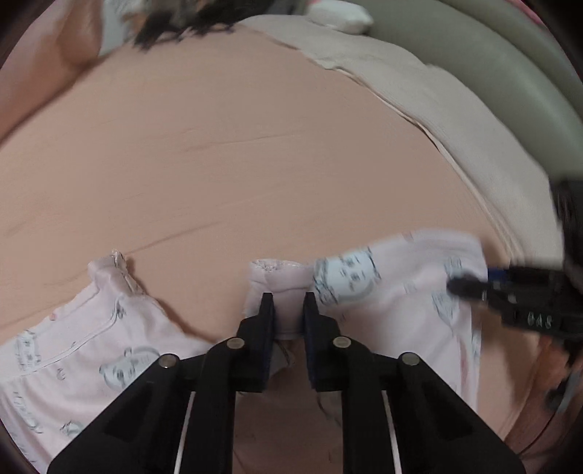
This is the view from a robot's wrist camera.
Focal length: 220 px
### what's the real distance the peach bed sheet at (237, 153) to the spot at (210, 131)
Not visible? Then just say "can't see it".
Looks like 3.9 centimeters.

